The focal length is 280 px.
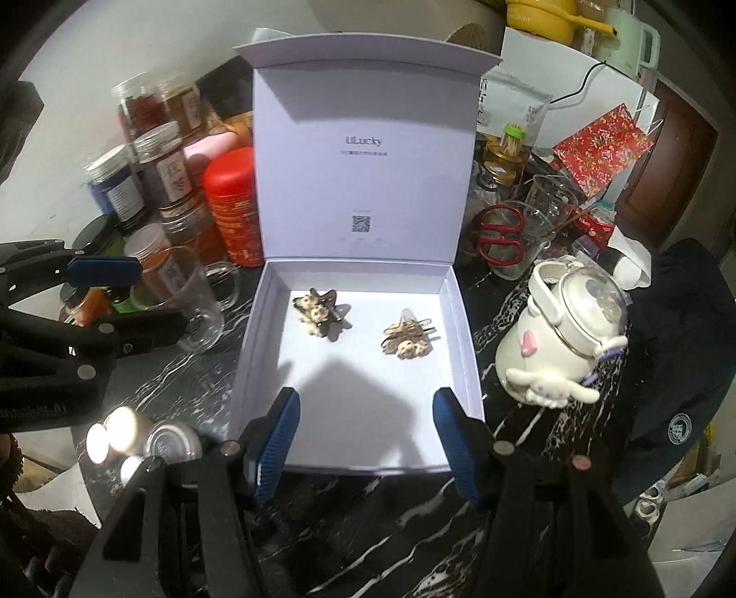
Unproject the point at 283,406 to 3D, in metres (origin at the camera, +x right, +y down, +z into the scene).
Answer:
(-0.031, 0.035, 0.092)

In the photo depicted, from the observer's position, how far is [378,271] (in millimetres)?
298

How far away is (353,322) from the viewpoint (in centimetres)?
30.6

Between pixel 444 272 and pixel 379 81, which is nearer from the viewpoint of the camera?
pixel 379 81

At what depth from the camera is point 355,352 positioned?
28.6 cm

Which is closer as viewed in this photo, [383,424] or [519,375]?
[519,375]

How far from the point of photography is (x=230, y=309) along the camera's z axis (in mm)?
309

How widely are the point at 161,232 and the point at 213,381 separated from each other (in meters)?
0.17

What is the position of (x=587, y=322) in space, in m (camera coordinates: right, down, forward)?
(0.164, 0.011, 0.165)

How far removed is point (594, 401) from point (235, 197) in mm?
393

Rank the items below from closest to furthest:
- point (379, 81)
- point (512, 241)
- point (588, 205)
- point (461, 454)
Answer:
point (461, 454), point (379, 81), point (512, 241), point (588, 205)

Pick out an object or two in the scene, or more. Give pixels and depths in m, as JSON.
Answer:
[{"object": "white cardboard gift box", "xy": [363, 142], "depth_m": 0.215}]

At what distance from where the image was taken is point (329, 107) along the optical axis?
0.19 metres

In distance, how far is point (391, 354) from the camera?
11.26 inches

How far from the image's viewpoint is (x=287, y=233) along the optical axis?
0.868ft

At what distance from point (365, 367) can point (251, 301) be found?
160 millimetres

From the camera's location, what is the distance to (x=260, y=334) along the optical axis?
26.3cm

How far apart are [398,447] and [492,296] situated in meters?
0.23
